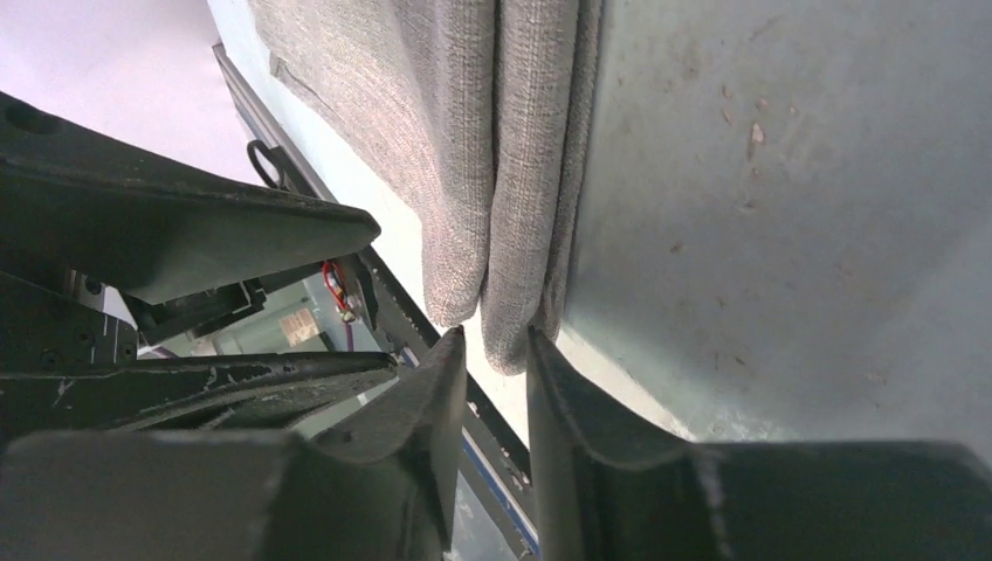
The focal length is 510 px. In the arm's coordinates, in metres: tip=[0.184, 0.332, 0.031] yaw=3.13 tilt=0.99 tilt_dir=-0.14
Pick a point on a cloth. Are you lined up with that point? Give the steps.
Cloth: pixel (446, 82)
Spot straight below the gripper: (495, 337)
Error right in the image ≈ -0.018 m
Error up in the image ≈ 0.071 m
Image right, in the arm's axes = (cos(yaw), sin(yaw)) = (cos(3.13), sin(3.13)) = (-1.000, 0.012)
Image up, in the arm's axes = (-sin(yaw), cos(yaw)) = (-0.012, -1.000)
Move = error right * image right + error up * image up = -0.018 * (-1.000, 0.012) + 0.071 * (-0.012, -1.000) = (0.017, -0.071) m
New position = tip + move = (0.184, 0.332) + (0.017, -0.071) = (0.201, 0.261) m
Length of the move = sqrt(0.017^2 + (-0.071)^2) = 0.073 m
Lined up (within 0.02 m)? 0.073 >= 0.02, so no
